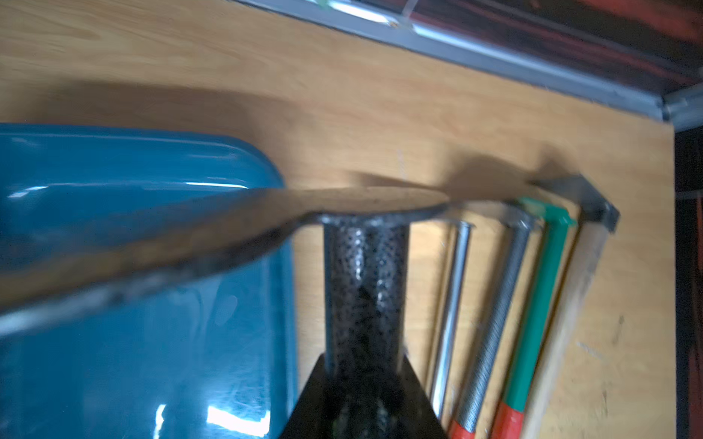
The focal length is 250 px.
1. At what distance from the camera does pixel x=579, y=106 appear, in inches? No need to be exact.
14 in
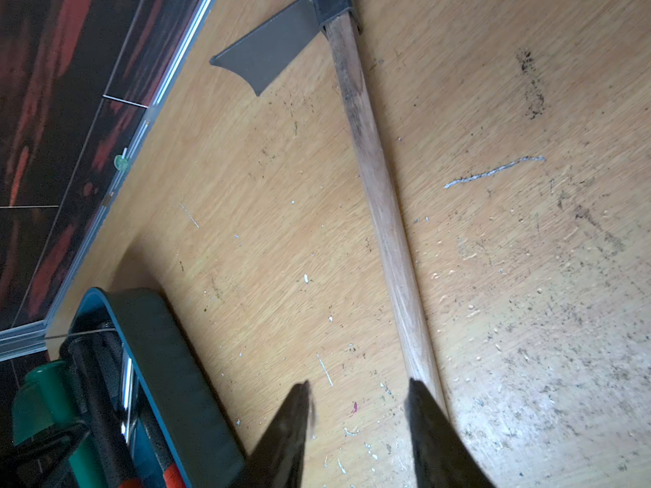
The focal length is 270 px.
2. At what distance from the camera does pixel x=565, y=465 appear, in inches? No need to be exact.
7 in
